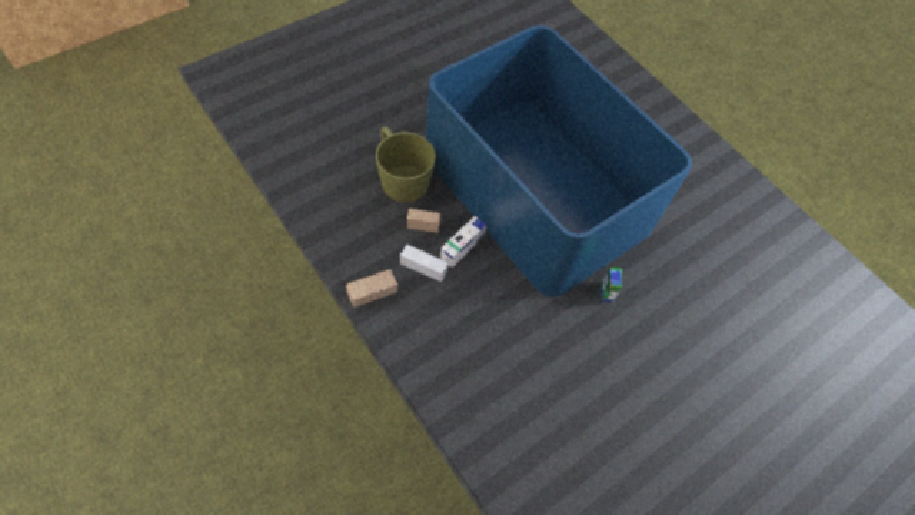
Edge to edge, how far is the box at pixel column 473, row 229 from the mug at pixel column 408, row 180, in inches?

~3.8 inches.

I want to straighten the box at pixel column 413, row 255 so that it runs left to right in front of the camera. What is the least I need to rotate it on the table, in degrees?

~25 degrees.

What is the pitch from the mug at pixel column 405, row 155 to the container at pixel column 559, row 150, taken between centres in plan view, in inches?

~8.9 inches.

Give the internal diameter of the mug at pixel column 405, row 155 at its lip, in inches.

~3.5 inches.

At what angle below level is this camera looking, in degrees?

~60 degrees.

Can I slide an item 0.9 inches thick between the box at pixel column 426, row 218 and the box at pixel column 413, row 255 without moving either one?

Yes.

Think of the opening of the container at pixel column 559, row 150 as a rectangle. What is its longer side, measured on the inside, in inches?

~13.5 inches.

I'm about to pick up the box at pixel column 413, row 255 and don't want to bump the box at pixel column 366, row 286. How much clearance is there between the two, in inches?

~1.1 inches.

